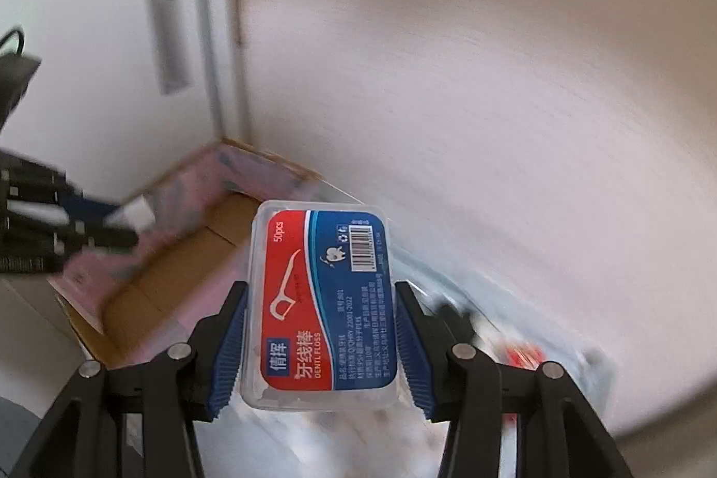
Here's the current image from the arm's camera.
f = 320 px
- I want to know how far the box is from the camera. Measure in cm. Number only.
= 39.1
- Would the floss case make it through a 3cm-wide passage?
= No
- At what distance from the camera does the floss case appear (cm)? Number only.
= 10.5
